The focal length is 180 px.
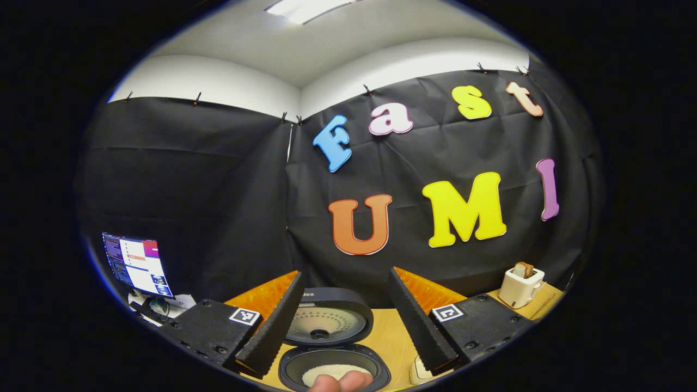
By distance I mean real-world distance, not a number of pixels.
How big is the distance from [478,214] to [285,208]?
0.934 metres

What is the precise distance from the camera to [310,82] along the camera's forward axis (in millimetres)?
1476

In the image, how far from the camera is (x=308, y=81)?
4.837 feet

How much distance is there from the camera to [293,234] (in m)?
0.881

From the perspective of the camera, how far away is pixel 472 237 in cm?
50.9

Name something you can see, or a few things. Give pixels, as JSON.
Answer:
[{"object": "rice cooker", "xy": [332, 359]}, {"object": "monitor", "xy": [136, 264]}]

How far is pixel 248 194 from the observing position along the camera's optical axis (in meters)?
0.777

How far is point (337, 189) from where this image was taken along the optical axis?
2.785ft

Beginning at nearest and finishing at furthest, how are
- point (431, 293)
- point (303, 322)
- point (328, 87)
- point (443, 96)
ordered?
point (431, 293) < point (303, 322) < point (443, 96) < point (328, 87)

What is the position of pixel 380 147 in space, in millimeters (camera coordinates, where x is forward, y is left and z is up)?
(748, -153, 256)

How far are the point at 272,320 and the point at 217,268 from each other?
2.698ft

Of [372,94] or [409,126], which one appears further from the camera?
[372,94]

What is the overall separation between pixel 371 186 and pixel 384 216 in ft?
0.542

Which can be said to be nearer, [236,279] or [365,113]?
[236,279]

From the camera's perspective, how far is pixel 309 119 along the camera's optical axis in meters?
0.997

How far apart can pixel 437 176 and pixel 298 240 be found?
0.746 m

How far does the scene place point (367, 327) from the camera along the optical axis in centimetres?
22.9

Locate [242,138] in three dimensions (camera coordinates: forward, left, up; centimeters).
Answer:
(77.1, 57.0, 36.4)
